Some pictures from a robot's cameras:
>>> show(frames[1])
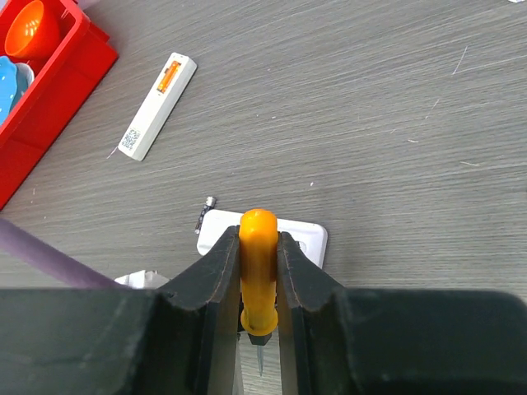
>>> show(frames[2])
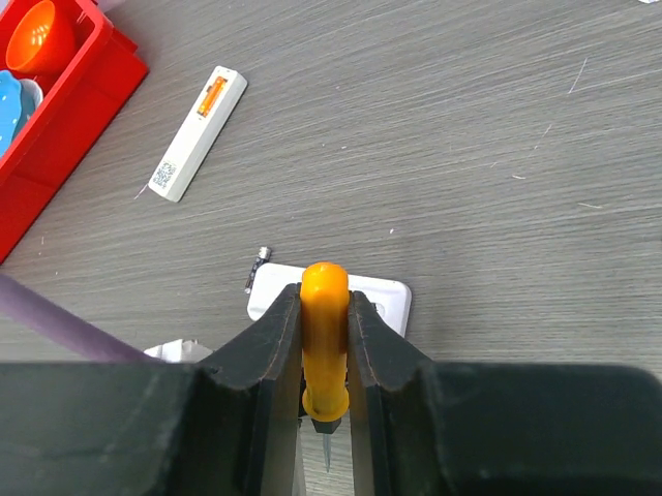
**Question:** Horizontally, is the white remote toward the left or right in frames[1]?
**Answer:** left

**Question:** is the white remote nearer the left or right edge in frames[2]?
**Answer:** left

